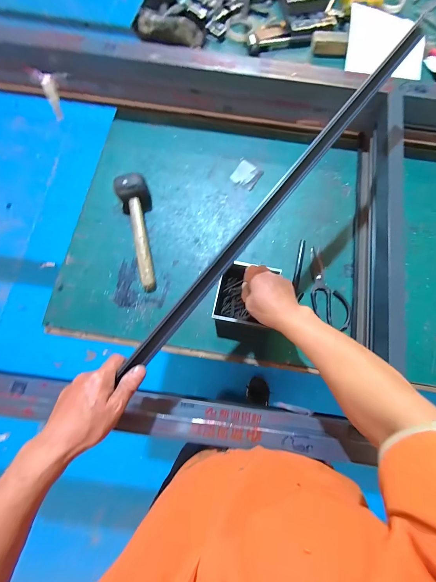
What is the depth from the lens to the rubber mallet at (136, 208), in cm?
61.7
